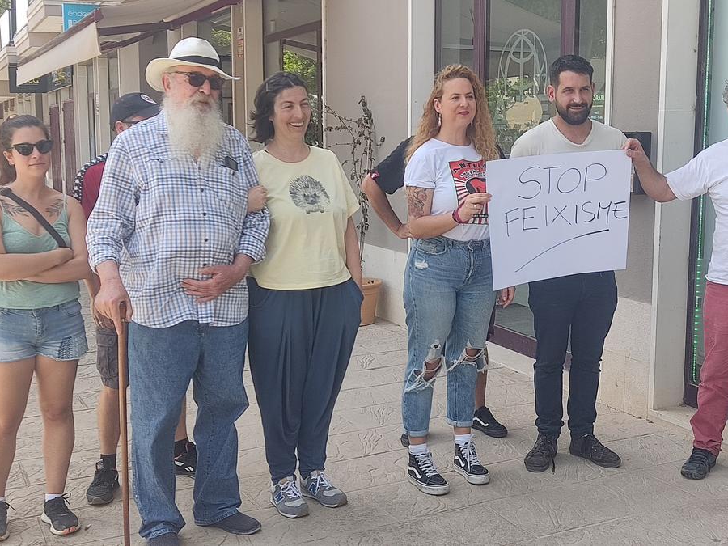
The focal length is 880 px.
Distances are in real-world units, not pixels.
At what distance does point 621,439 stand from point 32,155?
10.3 feet

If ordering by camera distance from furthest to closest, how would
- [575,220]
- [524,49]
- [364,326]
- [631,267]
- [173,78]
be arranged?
[364,326] > [524,49] > [631,267] > [575,220] > [173,78]

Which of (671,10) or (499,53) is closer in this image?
(671,10)

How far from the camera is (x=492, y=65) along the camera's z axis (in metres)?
6.54

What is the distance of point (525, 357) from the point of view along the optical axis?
6.13 meters

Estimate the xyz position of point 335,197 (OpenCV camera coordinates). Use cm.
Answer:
(-12, -30, 354)

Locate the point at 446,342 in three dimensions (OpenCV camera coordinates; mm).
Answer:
(378, 317, 3981)

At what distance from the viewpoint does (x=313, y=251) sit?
3.50 metres

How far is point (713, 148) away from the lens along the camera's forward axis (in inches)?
154

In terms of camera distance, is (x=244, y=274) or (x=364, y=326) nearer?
(x=244, y=274)

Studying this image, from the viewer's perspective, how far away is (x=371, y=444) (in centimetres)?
464

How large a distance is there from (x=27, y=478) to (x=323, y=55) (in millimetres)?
5501

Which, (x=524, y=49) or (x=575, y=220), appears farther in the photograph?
(x=524, y=49)

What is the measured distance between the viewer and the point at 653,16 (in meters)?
4.64

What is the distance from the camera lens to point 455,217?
358 centimetres

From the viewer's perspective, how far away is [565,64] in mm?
3898

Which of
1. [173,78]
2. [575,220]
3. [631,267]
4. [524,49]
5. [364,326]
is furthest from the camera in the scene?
[364,326]

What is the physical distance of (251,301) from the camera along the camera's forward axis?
3.54 metres

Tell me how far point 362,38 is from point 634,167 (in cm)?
425

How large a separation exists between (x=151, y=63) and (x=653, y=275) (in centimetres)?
284

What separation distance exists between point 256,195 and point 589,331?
5.70 feet

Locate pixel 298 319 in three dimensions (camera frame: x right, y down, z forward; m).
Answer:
(-0.26, 0.19, 3.54)

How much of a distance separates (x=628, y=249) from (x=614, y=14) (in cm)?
132
